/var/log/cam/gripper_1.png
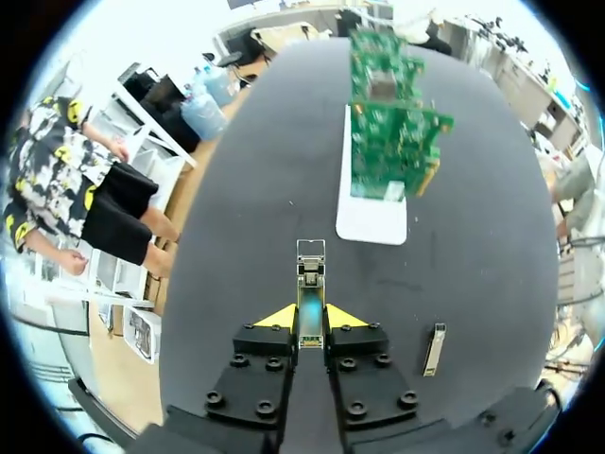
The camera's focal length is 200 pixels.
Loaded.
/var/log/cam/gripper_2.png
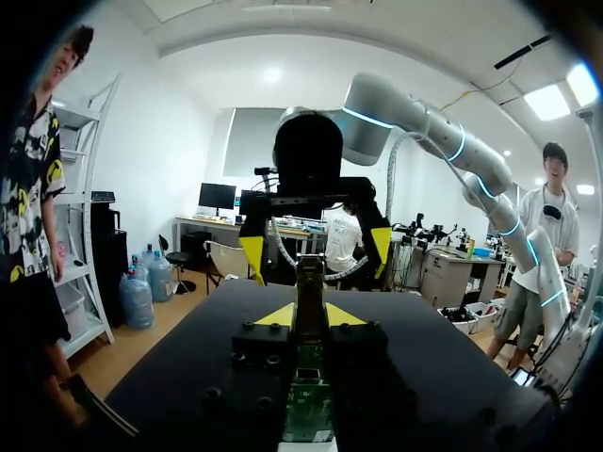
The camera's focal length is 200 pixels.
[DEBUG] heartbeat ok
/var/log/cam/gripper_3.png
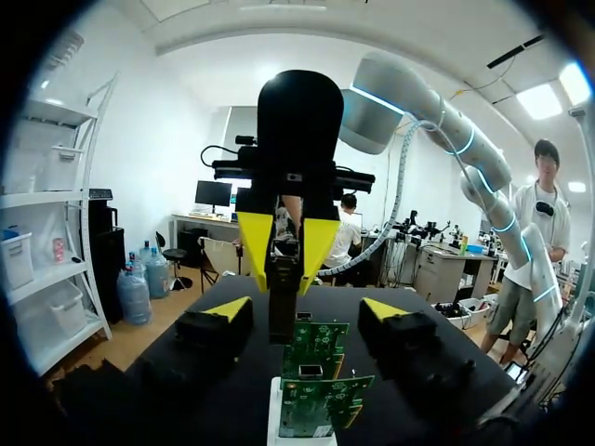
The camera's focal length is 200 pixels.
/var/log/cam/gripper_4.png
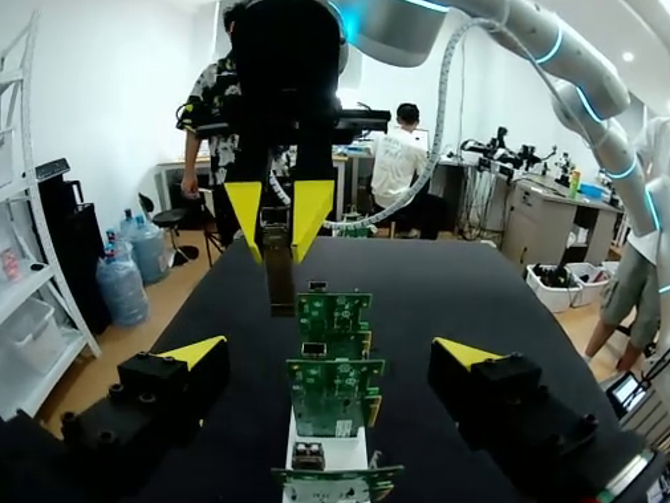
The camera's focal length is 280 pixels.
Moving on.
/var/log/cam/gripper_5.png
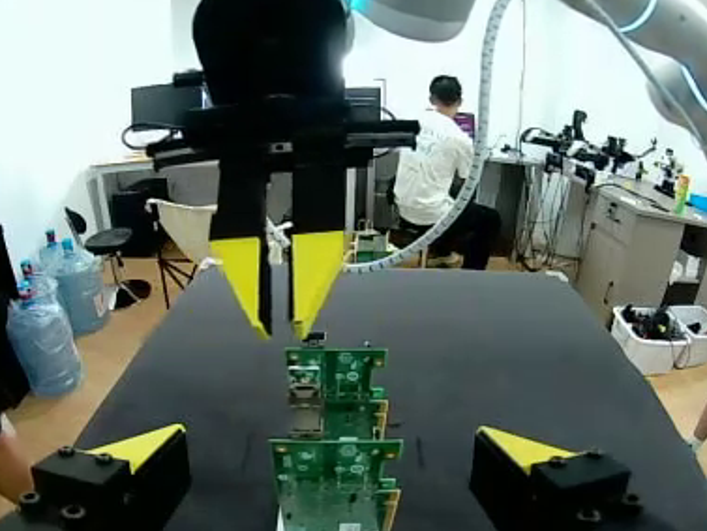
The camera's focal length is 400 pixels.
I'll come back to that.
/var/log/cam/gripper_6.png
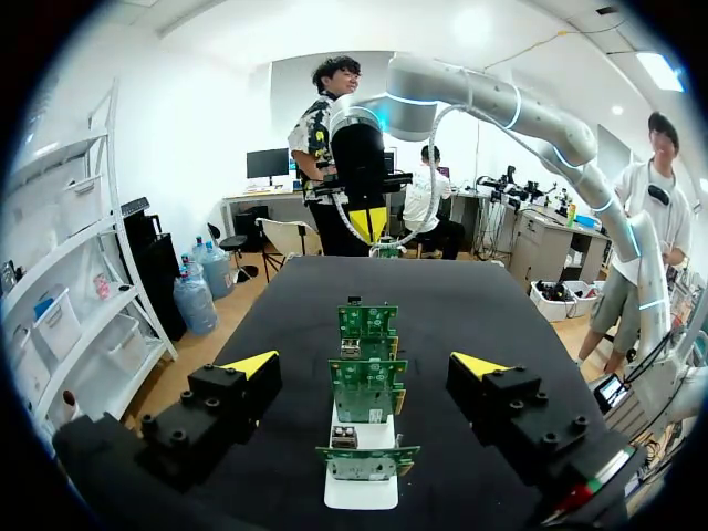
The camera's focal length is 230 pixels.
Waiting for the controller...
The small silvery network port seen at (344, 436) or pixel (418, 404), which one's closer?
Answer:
the small silvery network port seen at (344, 436)
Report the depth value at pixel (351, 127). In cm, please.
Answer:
24.4 cm
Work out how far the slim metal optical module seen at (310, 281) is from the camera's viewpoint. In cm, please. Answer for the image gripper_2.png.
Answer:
10.1 cm
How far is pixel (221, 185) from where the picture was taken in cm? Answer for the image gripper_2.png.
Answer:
260.6 cm
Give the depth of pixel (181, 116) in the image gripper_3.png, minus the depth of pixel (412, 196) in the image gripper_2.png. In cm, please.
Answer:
-81.9 cm
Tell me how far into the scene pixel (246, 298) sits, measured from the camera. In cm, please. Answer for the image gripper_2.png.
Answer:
51.3 cm
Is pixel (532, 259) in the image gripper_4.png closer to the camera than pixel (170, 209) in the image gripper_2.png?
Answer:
yes
